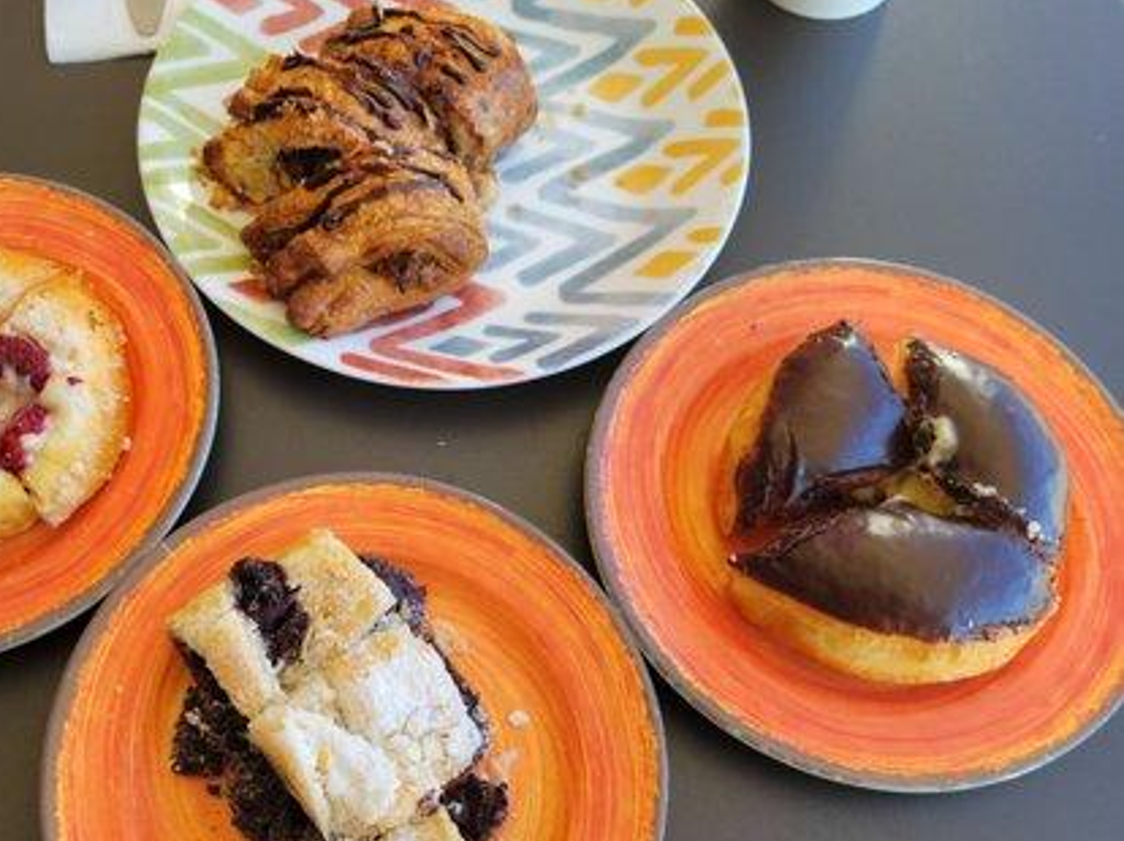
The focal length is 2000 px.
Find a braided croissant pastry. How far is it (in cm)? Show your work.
Position in the image: (373, 161)
Edges: (272, 294), (479, 20)
Apparent size = sqrt((479 - 272)**2 + (294 - 20)**2) = 343 px
True size ~ 11.7 cm
Depth = focal length * true size / apparent size = 2000 * 11.7 / 343 = 68.2 cm
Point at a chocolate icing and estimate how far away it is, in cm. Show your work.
Position in the image: (908, 573)
Edges: (734, 557), (1052, 590)
Apparent size = sqrt((1052 - 734)**2 + (590 - 557)**2) = 320 px
True size ~ 9.6 cm
Depth = focal length * true size / apparent size = 2000 * 9.6 / 320 = 60.0 cm
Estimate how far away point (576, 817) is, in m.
0.594
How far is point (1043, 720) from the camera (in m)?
0.607
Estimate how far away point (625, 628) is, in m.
0.610
